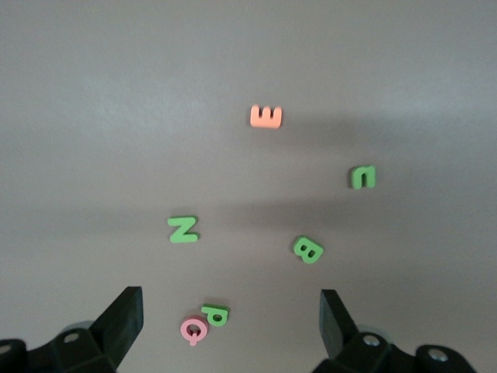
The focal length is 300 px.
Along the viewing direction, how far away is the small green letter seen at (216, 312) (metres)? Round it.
0.36 m

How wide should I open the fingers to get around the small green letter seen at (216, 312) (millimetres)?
26 mm

